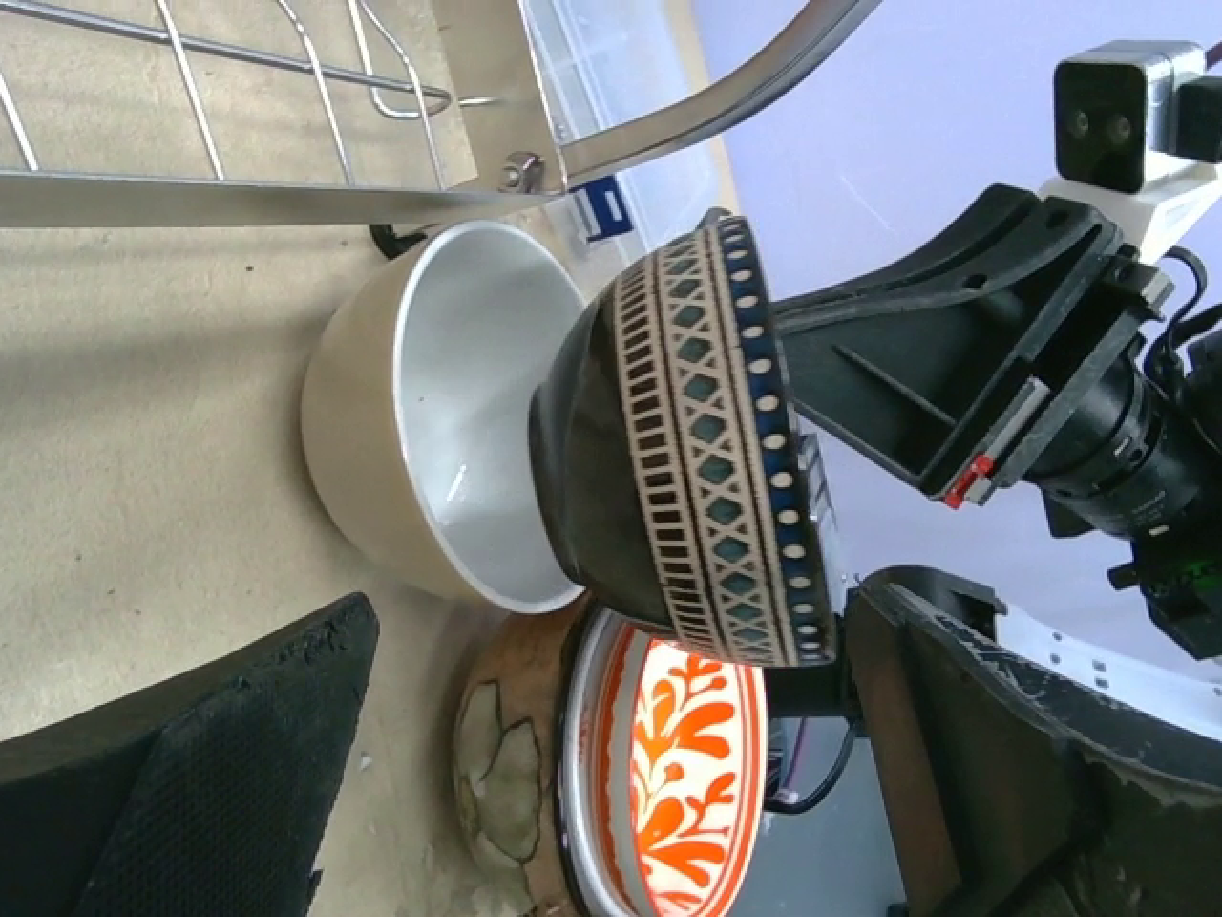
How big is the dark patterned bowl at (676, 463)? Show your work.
Actual size ≈ 8.8 cm
Edges: (616, 278), (736, 661)
Size in pixels = √((736 - 616)² + (661 - 278)²) = 401 px
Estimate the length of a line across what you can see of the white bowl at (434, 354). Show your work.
Actual size ≈ 9.7 cm
Edges: (441, 594), (443, 229)
Size in pixels = √((443 - 441)² + (594 - 229)²) = 365 px
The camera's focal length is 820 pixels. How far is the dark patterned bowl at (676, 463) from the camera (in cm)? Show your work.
Distance from the camera = focal length · actual size / size in pixels = 820 · 8.8 / 401 = 18.0 cm
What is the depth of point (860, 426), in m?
0.265
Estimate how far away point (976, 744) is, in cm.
10.3
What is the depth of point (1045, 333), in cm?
25.7
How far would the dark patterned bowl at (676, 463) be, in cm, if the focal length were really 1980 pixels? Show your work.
Distance from the camera = focal length · actual size / size in pixels = 1980 · 8.8 / 401 = 43.5 cm
